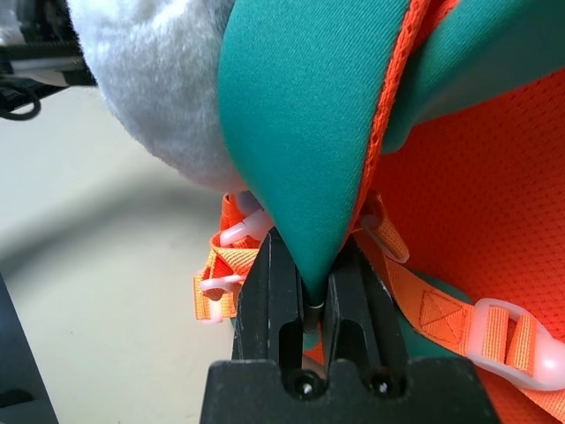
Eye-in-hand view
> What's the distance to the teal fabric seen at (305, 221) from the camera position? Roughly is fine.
3 inches
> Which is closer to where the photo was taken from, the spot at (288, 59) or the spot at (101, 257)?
the spot at (288, 59)
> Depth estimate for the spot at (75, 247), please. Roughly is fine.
15 inches
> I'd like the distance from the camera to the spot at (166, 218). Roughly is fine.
15 inches
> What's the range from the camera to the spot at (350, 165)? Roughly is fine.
3 inches
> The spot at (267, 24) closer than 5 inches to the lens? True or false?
true
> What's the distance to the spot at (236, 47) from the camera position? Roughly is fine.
3 inches
